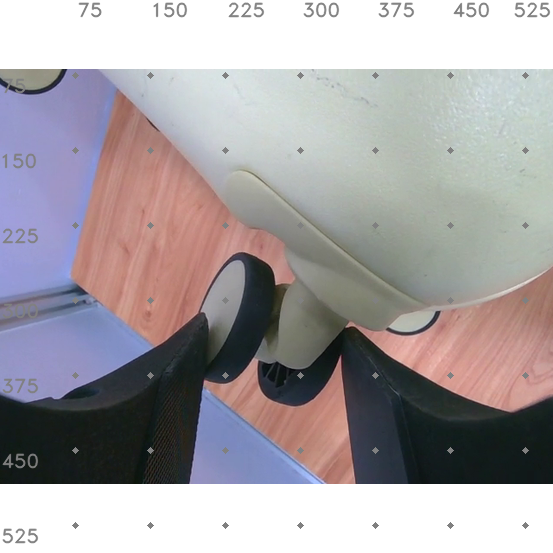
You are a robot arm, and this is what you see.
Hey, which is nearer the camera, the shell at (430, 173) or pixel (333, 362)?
The shell at (430, 173).
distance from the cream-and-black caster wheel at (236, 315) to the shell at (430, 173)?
Roughly 0.075 m in a straight line.
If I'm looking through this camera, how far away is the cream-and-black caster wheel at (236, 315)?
About 0.123 m from the camera.
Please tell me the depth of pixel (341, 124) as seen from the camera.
0.073 m from the camera.
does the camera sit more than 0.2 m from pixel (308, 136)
no
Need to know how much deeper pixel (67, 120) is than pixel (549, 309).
0.133 m more distance.
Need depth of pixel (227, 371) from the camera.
Approximately 0.127 m.
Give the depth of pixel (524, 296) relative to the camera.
The depth is 0.299 m.
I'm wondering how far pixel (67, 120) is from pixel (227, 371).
Roughly 0.426 m.
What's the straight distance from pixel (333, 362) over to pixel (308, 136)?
That's roughly 0.086 m.
